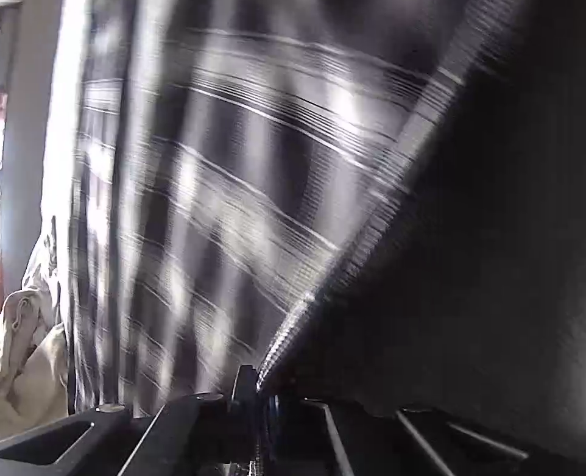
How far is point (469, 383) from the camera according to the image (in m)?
0.101

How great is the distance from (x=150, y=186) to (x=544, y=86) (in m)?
0.262

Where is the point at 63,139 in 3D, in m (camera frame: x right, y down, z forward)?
(-0.407, -0.182, 0.724)

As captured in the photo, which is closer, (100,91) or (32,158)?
(100,91)

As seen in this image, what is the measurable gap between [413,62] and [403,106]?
0.014 m

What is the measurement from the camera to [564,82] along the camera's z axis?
8.5cm

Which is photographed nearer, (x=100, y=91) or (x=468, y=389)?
(x=468, y=389)

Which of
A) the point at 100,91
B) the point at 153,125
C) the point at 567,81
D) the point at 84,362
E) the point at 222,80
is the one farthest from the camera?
the point at 84,362

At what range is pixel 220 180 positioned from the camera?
21.5 centimetres

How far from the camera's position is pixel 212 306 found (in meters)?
0.223

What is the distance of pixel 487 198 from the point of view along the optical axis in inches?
4.04

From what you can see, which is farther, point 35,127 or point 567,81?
point 35,127

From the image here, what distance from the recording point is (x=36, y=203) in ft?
5.364

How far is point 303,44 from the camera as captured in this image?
0.162 metres

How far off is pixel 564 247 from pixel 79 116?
58.7 cm

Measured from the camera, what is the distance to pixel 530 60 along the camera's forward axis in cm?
9.2

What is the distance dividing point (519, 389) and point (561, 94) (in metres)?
0.069

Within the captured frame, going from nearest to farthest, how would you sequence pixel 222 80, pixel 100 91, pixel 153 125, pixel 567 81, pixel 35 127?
pixel 567 81 < pixel 222 80 < pixel 153 125 < pixel 100 91 < pixel 35 127

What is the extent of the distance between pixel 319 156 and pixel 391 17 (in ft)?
0.177

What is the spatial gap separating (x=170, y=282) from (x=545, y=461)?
23.8 centimetres

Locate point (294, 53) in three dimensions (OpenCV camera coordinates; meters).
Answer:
(0.001, -0.072, 0.166)

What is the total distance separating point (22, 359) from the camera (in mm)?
760

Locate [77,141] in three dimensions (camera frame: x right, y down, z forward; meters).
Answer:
(-0.282, -0.132, 0.543)
